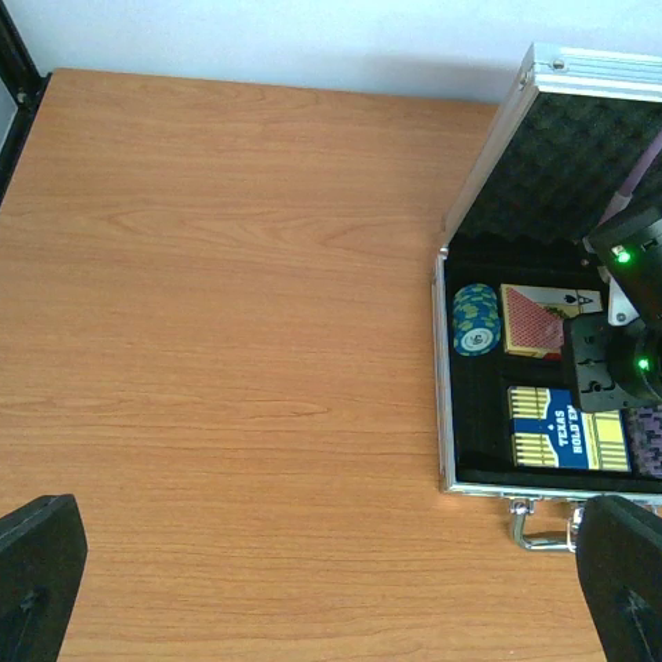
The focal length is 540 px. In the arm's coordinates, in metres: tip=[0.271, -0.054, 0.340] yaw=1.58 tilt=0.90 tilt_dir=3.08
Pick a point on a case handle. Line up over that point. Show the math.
Case handle: at (520, 509)
Spot straight below the gripper: (292, 585)
Gap right in the image: about 0.168 m
Gap up in the image: about 0.050 m
Image right, in the arm's axes = (cos(yaw), sin(yaw)) = (cos(1.58), sin(1.58)) = (-0.009, 1.000)
Image up, in the arm's axes = (-sin(yaw), cos(yaw)) = (-1.000, -0.009)
Move = gap right * image right + gap up * image up = 0.168 * (-0.009, 1.000) + 0.050 * (-1.000, -0.009) = (-0.052, 0.168) m
Goal = tip + move = (0.271, -0.054) + (-0.052, 0.168) = (0.219, 0.114) m
Distance to move = sqrt((-0.052)^2 + 0.168^2) = 0.176 m
Lined up before moving (within 0.02 m)? 0.176 >= 0.02, so no
